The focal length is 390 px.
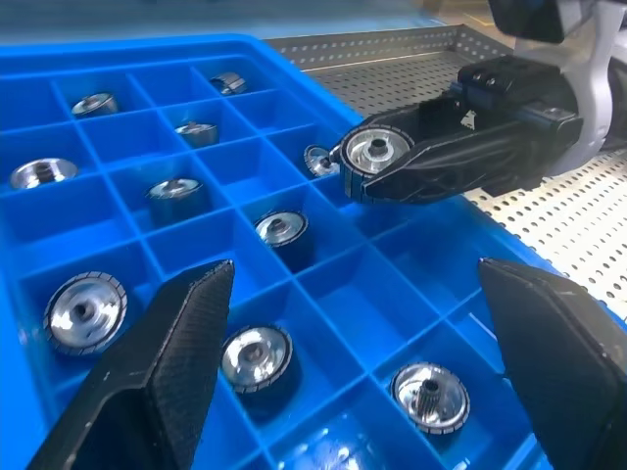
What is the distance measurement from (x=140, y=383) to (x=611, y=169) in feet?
1.729

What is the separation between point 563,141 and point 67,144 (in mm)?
272

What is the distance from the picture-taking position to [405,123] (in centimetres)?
20.0

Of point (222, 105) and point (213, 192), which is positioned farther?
point (222, 105)

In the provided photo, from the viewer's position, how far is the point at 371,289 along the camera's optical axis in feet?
0.719

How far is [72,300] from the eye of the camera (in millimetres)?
166

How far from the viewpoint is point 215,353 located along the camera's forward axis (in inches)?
3.43

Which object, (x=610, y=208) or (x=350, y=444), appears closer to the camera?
(x=350, y=444)

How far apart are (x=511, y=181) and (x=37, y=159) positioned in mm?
267

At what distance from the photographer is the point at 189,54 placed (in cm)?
31.1

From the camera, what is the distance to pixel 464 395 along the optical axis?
0.173 meters

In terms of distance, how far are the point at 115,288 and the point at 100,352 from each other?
0.028 metres

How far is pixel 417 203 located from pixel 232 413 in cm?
11.7

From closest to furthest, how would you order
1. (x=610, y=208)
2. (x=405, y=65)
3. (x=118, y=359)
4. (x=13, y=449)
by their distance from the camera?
1. (x=118, y=359)
2. (x=13, y=449)
3. (x=610, y=208)
4. (x=405, y=65)

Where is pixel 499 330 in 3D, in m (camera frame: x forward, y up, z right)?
(0.090, -0.022, 0.044)

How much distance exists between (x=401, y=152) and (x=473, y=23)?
74.3 centimetres

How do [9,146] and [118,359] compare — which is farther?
[9,146]

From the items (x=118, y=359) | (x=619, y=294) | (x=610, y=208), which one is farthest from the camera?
(x=610, y=208)

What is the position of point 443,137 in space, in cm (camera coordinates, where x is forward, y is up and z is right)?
(16.5, 4.4, 5.6)

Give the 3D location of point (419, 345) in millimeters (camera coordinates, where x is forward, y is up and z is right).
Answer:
(190, -53, 53)

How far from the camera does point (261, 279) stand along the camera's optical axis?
0.210 m

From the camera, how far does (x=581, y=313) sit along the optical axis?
0.222 feet

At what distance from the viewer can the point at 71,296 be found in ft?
0.546
